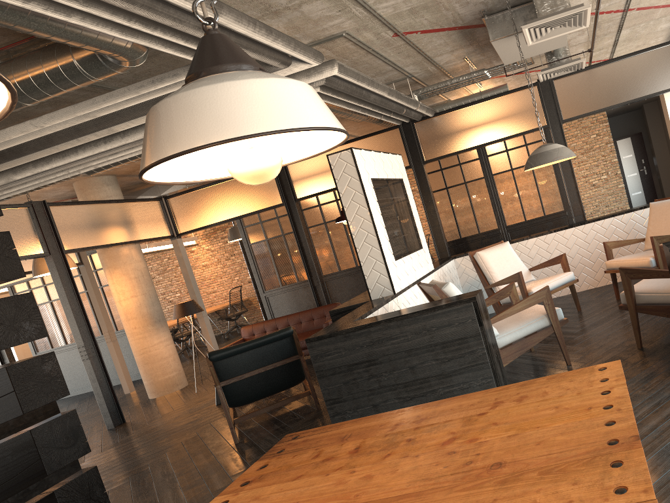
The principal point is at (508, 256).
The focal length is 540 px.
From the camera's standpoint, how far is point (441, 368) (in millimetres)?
3477

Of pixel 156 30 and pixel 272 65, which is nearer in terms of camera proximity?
pixel 156 30

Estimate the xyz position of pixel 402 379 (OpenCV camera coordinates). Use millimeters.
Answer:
(-676, 792, 3519)

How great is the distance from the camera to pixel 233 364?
4.61 meters

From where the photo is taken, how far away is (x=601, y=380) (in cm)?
156

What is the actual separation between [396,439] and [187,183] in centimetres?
87

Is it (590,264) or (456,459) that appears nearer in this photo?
(456,459)

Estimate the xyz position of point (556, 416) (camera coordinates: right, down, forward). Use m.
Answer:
(0.13, 0.41, 1.40)

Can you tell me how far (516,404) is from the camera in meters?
1.55

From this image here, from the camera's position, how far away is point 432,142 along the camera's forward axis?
7.51 meters

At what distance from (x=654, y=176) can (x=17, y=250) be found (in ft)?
41.4

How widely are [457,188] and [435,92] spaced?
2.04 m

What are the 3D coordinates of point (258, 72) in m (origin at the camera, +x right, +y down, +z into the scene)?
(-0.43, -0.32, 0.94)

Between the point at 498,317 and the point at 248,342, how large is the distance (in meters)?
2.23

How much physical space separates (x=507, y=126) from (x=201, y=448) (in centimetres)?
506

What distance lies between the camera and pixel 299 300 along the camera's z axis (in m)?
9.19

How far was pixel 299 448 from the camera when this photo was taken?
1.68 metres

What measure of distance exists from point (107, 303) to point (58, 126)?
706 centimetres

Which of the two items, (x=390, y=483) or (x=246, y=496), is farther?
(x=246, y=496)

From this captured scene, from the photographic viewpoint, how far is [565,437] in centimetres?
127

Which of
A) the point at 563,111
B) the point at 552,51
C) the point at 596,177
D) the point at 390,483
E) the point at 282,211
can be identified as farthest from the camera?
the point at 596,177

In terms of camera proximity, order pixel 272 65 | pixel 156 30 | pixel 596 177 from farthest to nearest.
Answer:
pixel 596 177, pixel 272 65, pixel 156 30

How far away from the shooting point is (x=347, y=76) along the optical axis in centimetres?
460
